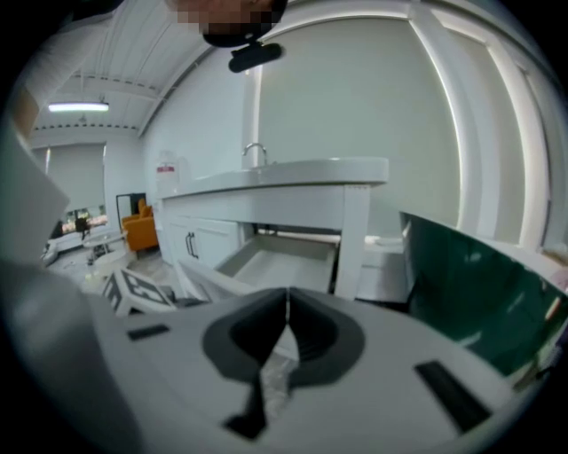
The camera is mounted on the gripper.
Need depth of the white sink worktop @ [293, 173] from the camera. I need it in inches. Its depth is about 10.8 in.
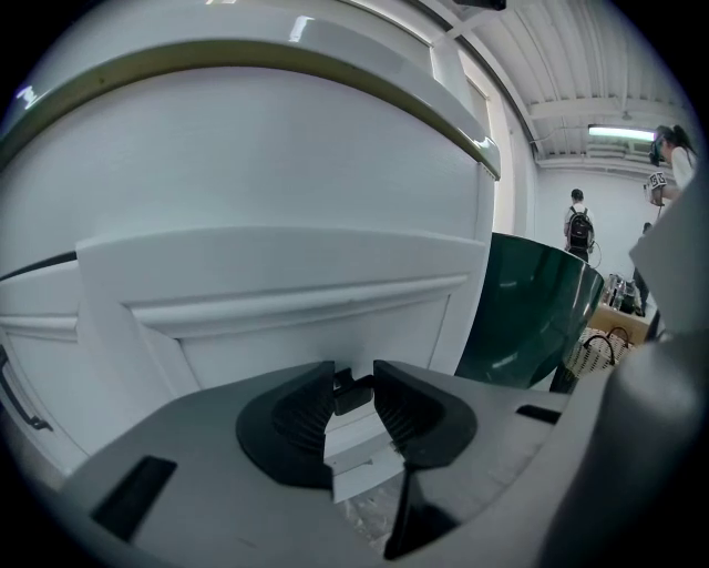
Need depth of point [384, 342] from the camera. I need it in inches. Its depth is about 4.4 in.
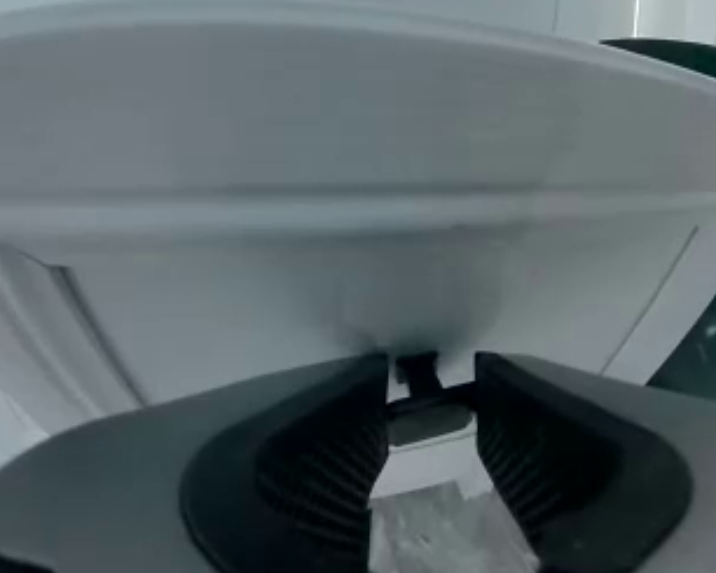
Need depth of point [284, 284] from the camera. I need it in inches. Its depth is about 3.6 in.
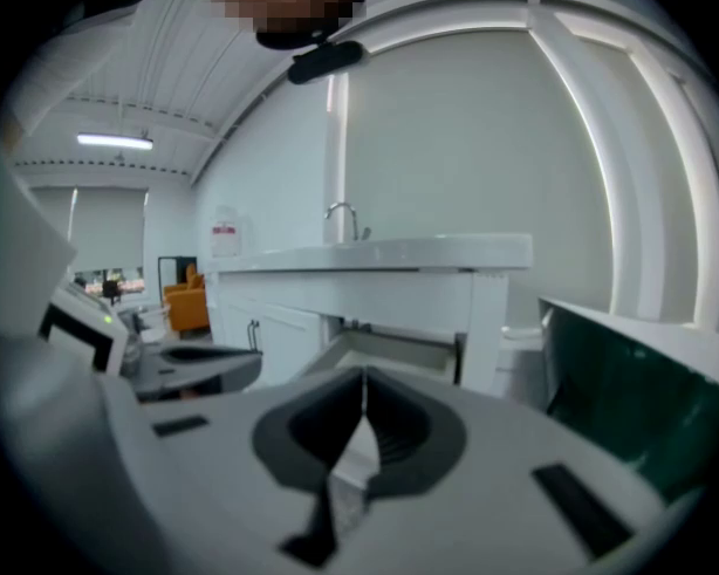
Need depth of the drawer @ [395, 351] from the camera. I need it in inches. Its depth is about 14.6 in.
